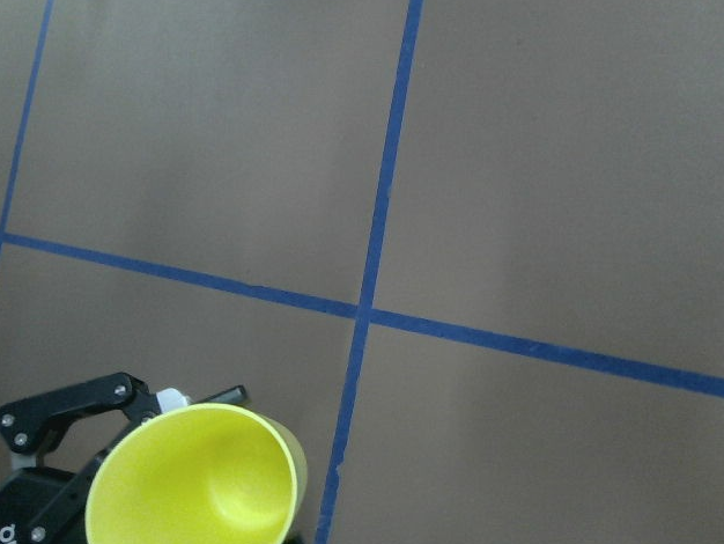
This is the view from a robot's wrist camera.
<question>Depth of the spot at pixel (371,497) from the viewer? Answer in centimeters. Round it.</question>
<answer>I'd estimate 34 cm.</answer>
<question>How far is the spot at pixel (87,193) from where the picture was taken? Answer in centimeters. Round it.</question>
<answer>That's 47 cm.</answer>
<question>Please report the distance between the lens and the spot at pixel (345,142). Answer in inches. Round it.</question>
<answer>It's about 15 in away.</answer>
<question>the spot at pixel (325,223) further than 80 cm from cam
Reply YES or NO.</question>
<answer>NO</answer>
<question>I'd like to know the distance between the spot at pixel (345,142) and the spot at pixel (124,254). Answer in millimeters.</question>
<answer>218 mm or so.</answer>
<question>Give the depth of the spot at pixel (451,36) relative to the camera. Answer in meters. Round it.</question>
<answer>Roughly 0.34 m.</answer>
